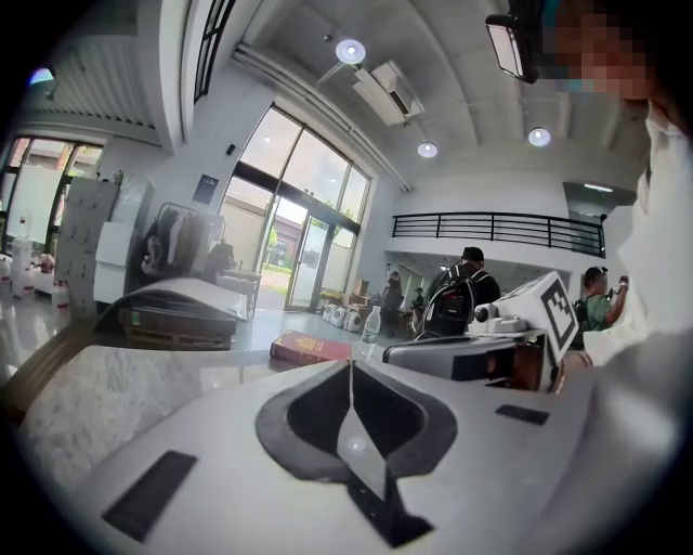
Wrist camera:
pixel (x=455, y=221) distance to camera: 4.12 metres
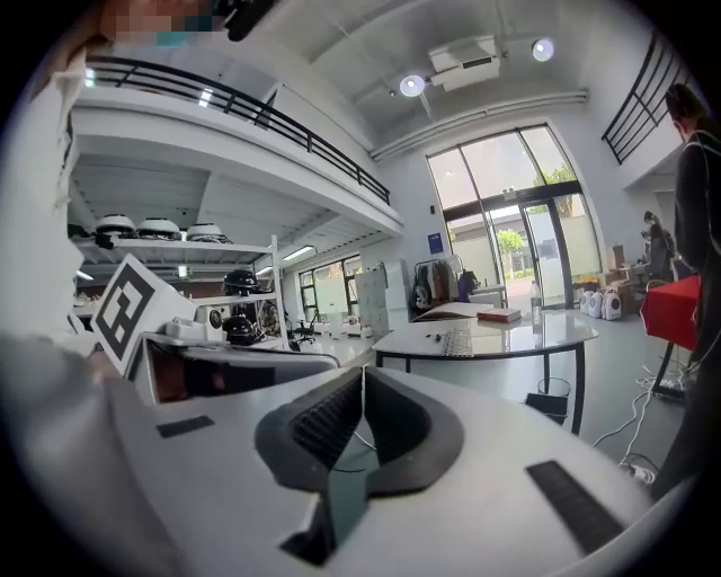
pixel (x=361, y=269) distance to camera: 5.15 metres
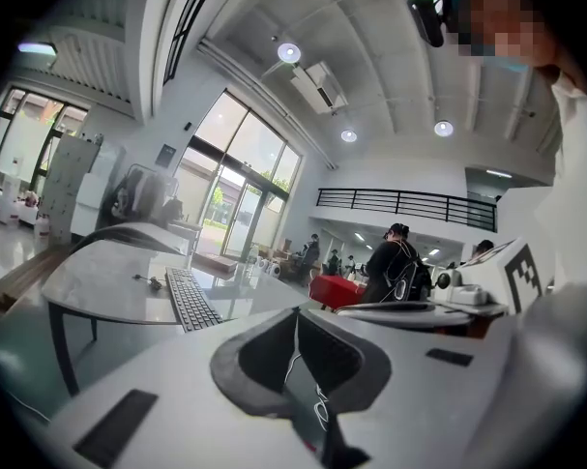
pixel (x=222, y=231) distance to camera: 3.82 metres
